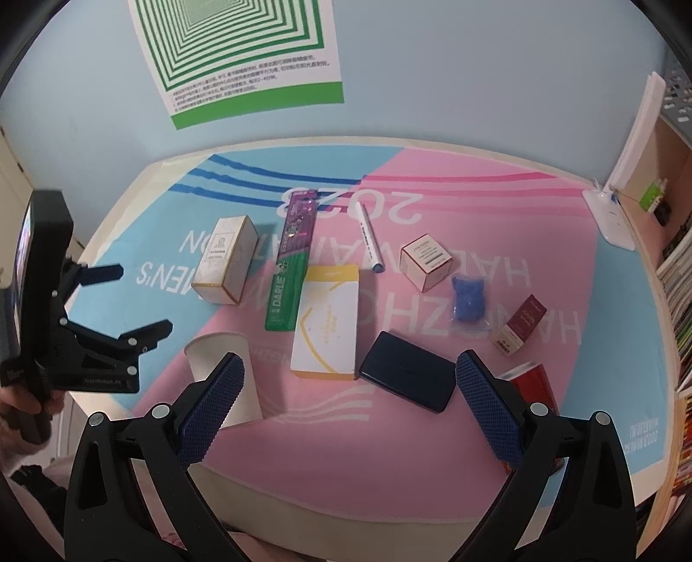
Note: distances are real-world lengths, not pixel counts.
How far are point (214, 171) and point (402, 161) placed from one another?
401 mm

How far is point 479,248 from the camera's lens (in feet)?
1.059

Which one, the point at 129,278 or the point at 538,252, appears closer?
the point at 538,252

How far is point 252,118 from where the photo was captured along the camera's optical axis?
507 mm

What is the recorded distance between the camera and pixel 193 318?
30.9 cm

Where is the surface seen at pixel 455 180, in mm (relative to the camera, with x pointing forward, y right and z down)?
(400, 179, -174)

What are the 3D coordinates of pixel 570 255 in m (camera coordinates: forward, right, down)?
(0.300, 0.340, -0.042)

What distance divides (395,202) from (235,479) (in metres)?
0.416

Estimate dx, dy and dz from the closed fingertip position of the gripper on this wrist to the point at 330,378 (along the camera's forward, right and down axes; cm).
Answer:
(11.5, -1.9, 5.5)

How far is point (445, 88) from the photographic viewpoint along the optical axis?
37.4cm

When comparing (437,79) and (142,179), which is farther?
(142,179)

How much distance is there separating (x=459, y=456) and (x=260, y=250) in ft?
1.159

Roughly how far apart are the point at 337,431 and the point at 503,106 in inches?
23.18

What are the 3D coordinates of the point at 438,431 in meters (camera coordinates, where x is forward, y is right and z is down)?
(0.217, 0.087, 0.144)

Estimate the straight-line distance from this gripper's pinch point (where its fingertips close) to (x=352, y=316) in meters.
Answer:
0.124

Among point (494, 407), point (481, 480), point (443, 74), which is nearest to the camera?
point (494, 407)

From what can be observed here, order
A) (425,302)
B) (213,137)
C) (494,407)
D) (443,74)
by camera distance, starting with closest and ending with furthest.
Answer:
1. (494,407)
2. (425,302)
3. (443,74)
4. (213,137)

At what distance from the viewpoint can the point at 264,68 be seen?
394 mm

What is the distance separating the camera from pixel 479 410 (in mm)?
87

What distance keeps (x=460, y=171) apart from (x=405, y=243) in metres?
0.204

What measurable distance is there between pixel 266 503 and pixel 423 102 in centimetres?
65.7

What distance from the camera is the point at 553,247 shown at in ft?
1.024

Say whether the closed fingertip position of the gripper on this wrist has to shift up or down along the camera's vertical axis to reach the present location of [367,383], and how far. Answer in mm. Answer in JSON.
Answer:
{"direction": "down", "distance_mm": 64}

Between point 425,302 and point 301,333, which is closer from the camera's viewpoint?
point 301,333

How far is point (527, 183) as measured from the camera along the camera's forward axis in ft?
1.271

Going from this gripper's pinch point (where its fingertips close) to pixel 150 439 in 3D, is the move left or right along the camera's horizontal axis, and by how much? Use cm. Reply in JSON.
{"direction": "left", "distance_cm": 5.9}

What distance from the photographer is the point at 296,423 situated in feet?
0.770
